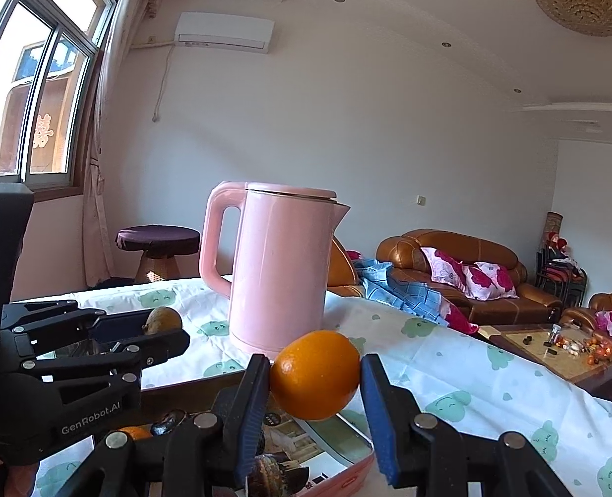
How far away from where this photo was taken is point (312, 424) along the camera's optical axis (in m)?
0.260

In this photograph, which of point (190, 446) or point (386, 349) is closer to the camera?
point (190, 446)

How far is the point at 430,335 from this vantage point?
1.326 feet

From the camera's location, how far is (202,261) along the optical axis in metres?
0.430

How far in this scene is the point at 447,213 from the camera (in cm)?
295.8

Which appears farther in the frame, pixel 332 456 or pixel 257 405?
pixel 332 456

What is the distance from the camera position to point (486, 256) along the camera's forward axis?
2.802 metres

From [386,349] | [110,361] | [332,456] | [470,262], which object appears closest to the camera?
[110,361]

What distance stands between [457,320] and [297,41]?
2.505 m

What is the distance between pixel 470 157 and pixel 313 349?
3.487 m

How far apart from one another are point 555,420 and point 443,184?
9.809 ft

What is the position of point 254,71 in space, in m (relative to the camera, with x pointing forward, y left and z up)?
(2.224, 0.430, 1.494)

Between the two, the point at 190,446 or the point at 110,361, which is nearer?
the point at 190,446

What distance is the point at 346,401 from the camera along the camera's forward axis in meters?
0.107

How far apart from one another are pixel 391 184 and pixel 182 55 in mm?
2215

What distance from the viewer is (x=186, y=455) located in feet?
0.188

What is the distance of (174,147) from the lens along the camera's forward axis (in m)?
2.206

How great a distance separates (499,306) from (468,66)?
2.606 metres

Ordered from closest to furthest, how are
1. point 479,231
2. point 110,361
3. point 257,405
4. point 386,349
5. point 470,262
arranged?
point 257,405 → point 110,361 → point 386,349 → point 470,262 → point 479,231

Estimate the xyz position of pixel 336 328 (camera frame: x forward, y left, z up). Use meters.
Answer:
(0.468, -0.048, -0.125)

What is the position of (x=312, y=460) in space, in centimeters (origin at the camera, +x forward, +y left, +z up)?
(22.0, -0.5, -18.4)

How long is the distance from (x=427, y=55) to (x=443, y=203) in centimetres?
161.3

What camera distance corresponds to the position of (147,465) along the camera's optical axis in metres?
0.056
